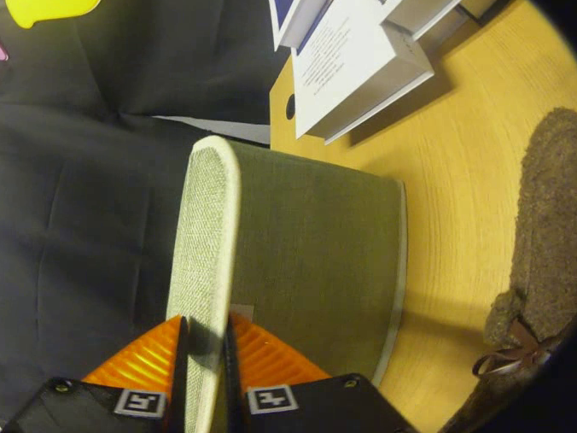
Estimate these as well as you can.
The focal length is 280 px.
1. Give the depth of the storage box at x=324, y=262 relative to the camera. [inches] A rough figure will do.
approximately 7 inches
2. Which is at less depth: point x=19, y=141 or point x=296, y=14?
point x=296, y=14
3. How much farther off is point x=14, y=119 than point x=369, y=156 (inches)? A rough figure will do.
approximately 15 inches
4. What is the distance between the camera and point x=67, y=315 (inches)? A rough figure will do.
approximately 26 inches
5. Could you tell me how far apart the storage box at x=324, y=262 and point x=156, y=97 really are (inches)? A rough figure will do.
approximately 34 inches
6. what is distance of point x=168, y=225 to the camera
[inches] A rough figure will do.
approximately 34 inches
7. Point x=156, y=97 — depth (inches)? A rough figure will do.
approximately 30 inches
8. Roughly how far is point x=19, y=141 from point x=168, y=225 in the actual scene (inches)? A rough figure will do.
approximately 30 inches
